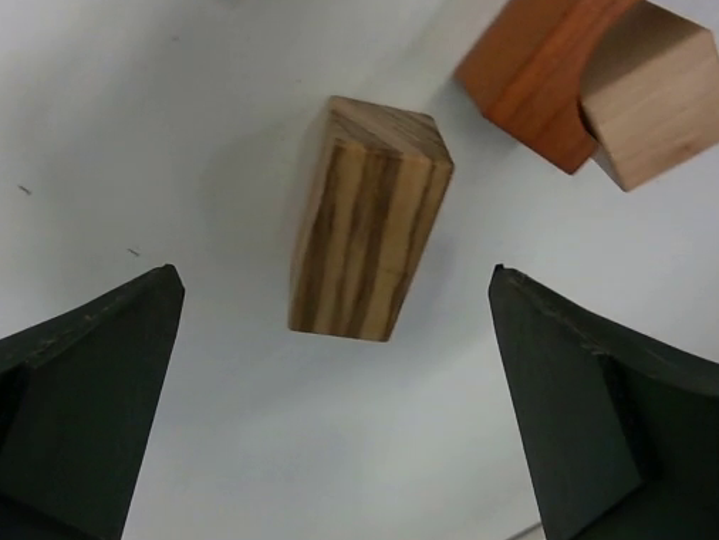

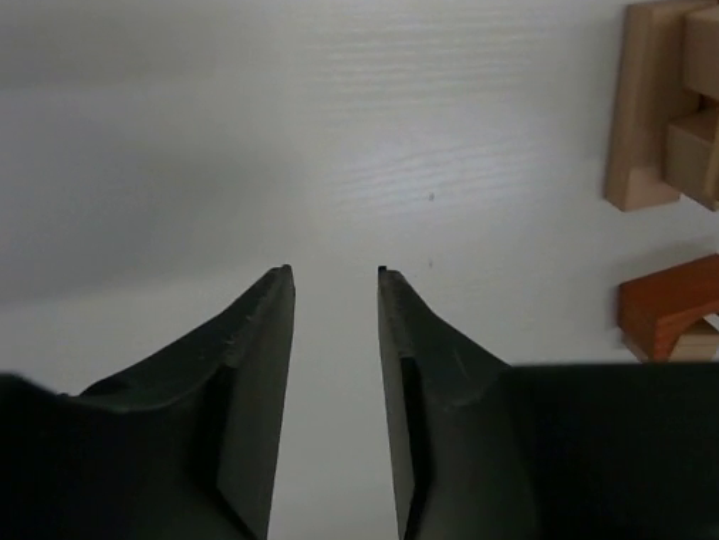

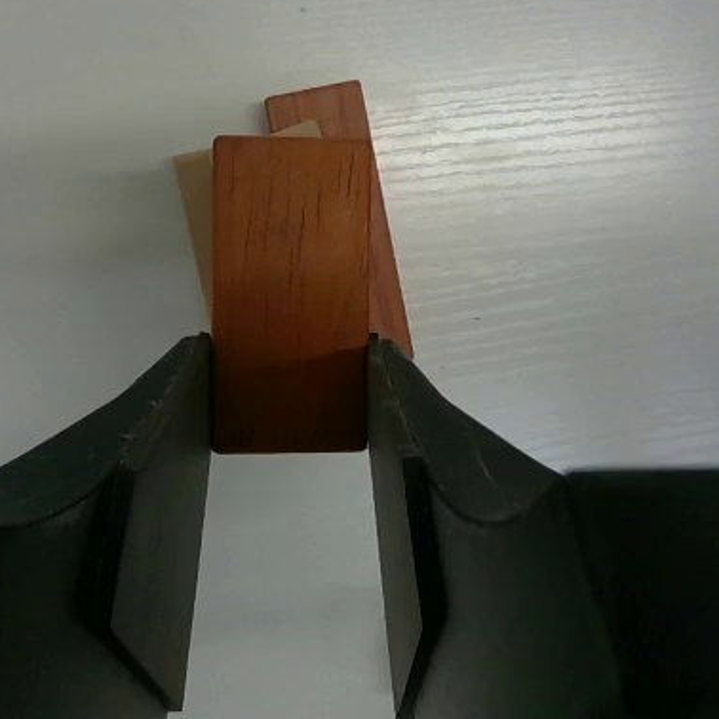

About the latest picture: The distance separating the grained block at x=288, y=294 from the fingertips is 1.6 centimetres.
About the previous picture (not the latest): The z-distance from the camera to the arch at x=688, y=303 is 27.1 centimetres.
